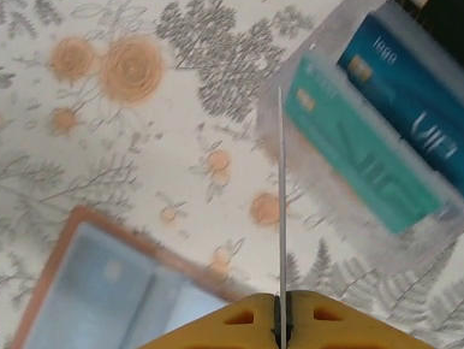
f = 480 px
Can you tell me which way the gripper should slide sideways to avoid the credit card at (358, 143)?
A) left
B) right
Answer:
A
To line up with the card holder at (112, 305), does the gripper go right or left?
A) right
B) left
Answer:
B
Does the blue card at (429, 129) lie within 5cm of the gripper's fingertips in a direct line?
A) Yes
B) No
Answer:
B
In the camera image, is the card holder at (112, 305) up or down from the blue card at (429, 129)?
A) down
B) up
Answer:
A
To head to the credit card at (358, 143), should the card holder at (112, 305) move down or up in the image?
A) down
B) up
Answer:
B
